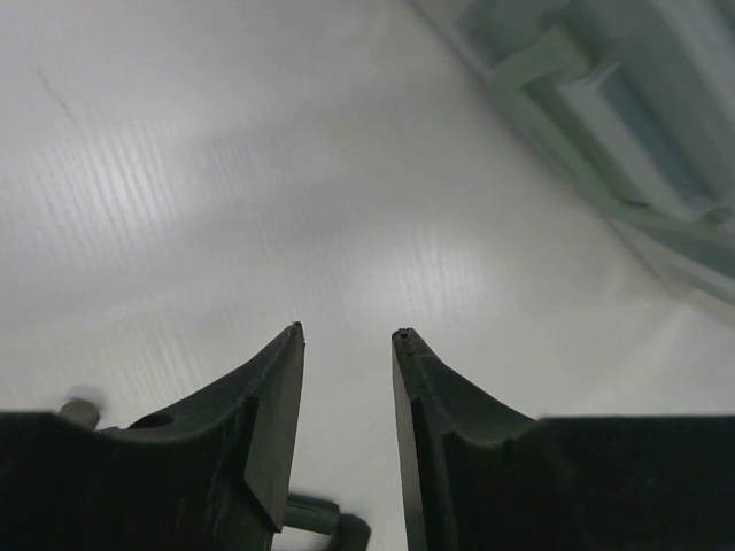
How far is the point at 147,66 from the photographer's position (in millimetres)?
195

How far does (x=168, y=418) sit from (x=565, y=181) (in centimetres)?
26.4

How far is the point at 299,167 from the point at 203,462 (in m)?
0.184

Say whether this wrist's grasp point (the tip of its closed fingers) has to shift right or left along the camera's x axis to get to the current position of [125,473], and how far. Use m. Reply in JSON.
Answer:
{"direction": "left", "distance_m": 0.019}

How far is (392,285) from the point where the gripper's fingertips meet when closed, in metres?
0.108

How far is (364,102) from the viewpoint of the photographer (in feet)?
0.743

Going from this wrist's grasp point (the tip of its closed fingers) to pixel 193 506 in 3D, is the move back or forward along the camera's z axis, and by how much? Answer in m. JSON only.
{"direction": "back", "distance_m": 0.091}

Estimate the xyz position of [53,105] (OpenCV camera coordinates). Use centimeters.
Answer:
(-13.4, -7.4, 18.7)

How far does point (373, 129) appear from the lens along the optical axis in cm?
23.1

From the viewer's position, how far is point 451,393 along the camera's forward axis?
89 millimetres

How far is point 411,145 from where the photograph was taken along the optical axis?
0.239m

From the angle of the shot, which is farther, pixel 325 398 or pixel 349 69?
pixel 325 398

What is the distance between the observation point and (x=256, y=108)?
8.34 inches

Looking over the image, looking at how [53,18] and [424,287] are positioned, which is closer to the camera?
[53,18]

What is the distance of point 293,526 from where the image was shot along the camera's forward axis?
26.1cm

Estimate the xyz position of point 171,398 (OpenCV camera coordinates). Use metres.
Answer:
(-0.103, 0.061, 0.231)

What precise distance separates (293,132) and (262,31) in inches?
1.82

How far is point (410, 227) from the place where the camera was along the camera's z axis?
250 mm

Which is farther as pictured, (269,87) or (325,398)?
(325,398)

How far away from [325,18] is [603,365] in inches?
11.27

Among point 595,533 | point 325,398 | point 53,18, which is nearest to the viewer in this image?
point 595,533

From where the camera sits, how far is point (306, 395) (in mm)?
254

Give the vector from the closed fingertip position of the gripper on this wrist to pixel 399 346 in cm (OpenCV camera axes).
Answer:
(1.4, -0.1, -2.3)

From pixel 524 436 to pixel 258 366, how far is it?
0.254 ft

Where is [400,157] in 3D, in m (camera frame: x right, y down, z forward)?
(0.016, -0.065, 0.239)

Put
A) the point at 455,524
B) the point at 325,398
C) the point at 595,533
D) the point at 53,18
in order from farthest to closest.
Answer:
the point at 325,398 > the point at 53,18 > the point at 455,524 > the point at 595,533

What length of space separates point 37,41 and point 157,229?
3.39 inches
